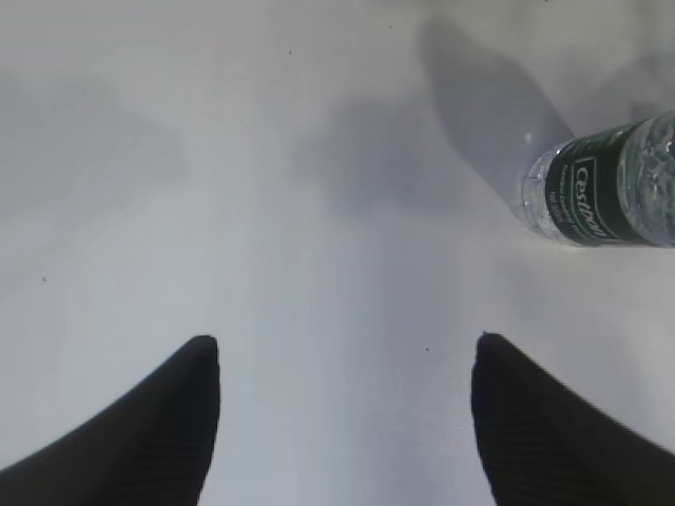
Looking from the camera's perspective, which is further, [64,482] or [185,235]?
[185,235]

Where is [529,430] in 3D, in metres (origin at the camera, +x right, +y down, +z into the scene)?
(0.033, 0.033, 0.090)

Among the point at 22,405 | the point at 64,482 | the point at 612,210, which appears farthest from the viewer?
the point at 22,405

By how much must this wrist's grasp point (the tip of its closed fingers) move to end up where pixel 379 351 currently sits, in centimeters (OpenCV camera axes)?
(2.1, 3.1, 16.4)

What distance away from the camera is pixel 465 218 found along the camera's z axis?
0.296 metres

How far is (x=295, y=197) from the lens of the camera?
278 mm

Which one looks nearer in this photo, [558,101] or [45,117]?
[45,117]

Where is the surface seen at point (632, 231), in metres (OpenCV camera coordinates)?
(0.128, -0.002, 0.228)

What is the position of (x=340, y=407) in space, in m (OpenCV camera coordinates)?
(0.001, 0.092, 0.280)

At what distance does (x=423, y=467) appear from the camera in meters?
0.288

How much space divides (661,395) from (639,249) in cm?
9.0

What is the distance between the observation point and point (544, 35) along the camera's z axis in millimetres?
307

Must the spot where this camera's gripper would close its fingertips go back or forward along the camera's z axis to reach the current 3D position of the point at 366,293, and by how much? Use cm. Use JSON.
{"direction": "forward", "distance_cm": 16.4}

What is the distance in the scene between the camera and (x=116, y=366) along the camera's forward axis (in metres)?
0.260

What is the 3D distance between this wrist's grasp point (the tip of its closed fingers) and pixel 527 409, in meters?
0.043

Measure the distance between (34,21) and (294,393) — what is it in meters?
0.227

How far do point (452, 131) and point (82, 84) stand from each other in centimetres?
19.6

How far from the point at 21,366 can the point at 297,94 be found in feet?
0.632

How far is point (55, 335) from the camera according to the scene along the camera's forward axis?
255mm

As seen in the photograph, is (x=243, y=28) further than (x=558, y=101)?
No

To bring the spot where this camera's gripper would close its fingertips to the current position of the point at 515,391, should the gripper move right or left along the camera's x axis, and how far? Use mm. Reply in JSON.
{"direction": "right", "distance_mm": 30}

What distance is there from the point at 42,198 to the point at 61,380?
89 millimetres

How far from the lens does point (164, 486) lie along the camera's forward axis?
0.283 feet

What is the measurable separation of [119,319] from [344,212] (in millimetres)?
127

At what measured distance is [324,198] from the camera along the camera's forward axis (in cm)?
28.1

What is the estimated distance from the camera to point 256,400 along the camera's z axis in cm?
27.2

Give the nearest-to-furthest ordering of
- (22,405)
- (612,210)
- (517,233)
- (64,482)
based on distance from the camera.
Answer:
(64,482) < (612,210) < (22,405) < (517,233)
